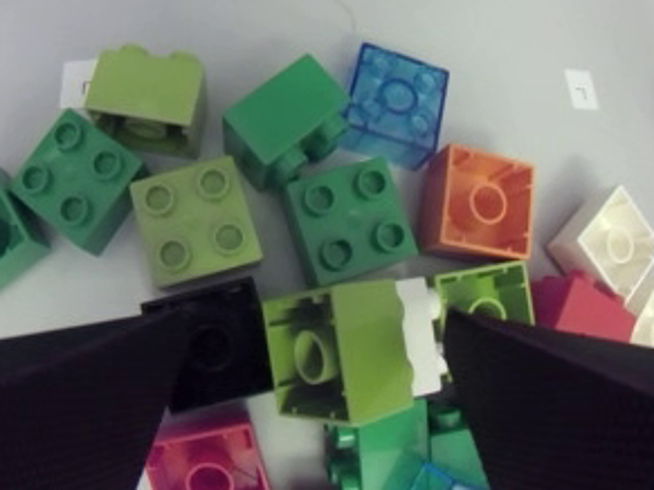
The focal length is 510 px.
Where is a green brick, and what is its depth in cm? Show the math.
Location: (194, 216)
Edge pixels: (143, 236), (247, 207)
Size in pixels = √((247 - 143)² + (236 - 207)²) = 108 px
Actual size ≈ 3.1 cm
Depth = focal length · actual size / size in pixels = 510 · 3.1 / 108 = 14.6 cm
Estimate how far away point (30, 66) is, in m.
0.161
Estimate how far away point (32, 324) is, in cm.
14.1
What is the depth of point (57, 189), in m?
0.135
